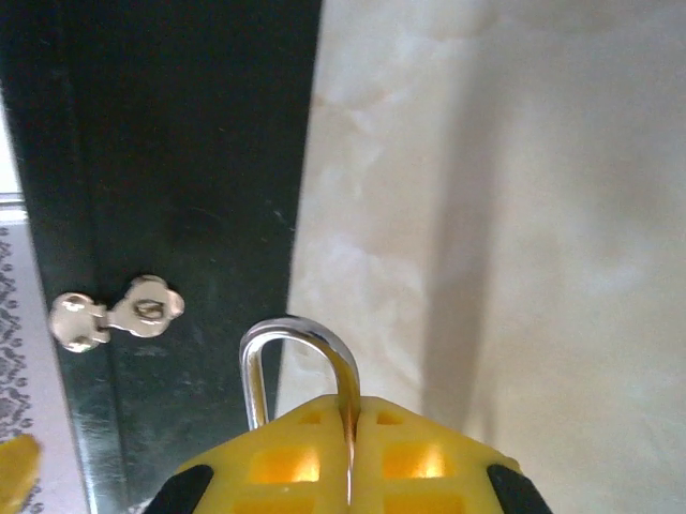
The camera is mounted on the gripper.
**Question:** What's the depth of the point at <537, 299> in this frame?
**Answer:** 8.3 centimeters

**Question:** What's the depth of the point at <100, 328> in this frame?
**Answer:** 14.0 centimeters

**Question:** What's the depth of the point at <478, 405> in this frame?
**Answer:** 10.0 centimeters

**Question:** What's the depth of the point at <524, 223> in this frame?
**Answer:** 8.3 centimeters

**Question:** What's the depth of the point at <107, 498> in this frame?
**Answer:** 18.4 centimeters

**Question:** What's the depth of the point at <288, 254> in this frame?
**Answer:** 17.0 centimeters

